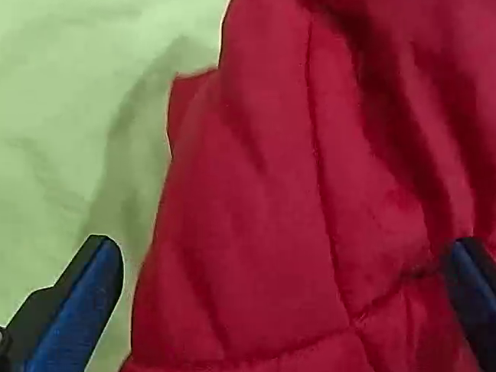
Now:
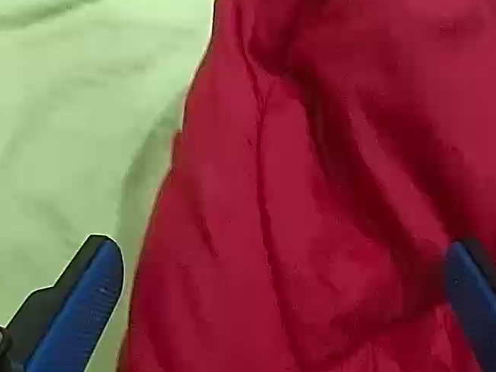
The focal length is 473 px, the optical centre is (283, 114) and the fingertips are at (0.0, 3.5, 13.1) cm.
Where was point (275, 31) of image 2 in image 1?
out of view
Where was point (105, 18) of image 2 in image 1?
out of view
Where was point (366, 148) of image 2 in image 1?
[411, 91]
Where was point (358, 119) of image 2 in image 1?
[407, 61]
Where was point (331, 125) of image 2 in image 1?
[375, 67]
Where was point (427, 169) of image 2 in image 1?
[463, 121]
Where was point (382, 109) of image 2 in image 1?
[429, 56]
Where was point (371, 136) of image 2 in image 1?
[417, 80]
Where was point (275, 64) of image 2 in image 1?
[318, 2]
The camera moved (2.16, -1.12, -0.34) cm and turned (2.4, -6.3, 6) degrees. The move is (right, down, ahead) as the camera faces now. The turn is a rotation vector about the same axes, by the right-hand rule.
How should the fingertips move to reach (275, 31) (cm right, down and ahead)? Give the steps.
Match in image 1: out of view, so can't triangulate
Estimated depth ≈ 16.0 cm
Right of the camera = (x − centre x) × depth ÷ focal length = (275 − 283) × 16.0 ÷ 473 = -0.3 cm
Down from the camera = (y − centre y) × depth ÷ focal length = (31 − 114) × 16.0 ÷ 473 = -2.8 cm
From the fingertips = (right, down, depth) − fingertips = (-0.3, -2.8, 16.0) − (0.0, 3.5, 13.1) = (-0.3, -6.3, 2.9) cm
Is that point where the fingertips would close? no
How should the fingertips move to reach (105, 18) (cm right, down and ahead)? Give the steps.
Match in image 1: out of view, so can't triangulate
Estimated depth ≈ 27.7 cm
Right of the camera ≈ -11.2 cm
Down from the camera ≈ -6.0 cm
From the fingertips = (right, down, depth) − fingertips = (-11.2, -6.0, 27.7) − (0.0, 3.5, 13.1) = (-11.2, -9.5, 14.6) cm
Is that point where the fingertips would close? no
